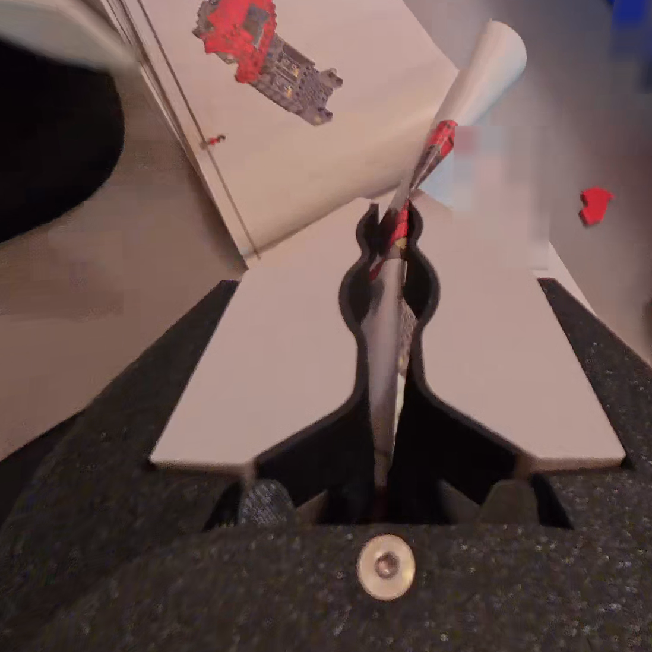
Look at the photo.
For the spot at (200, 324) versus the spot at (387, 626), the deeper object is the spot at (200, 324).
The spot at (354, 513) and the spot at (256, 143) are 15.7 centimeters apart.
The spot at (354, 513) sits 19.0 centimeters from the camera.
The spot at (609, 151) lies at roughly 21.2 centimeters from the camera.
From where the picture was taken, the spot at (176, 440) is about 7.4 centimeters away.
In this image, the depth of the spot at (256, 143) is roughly 21.1 centimeters.
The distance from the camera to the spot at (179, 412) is 7.7 centimeters.
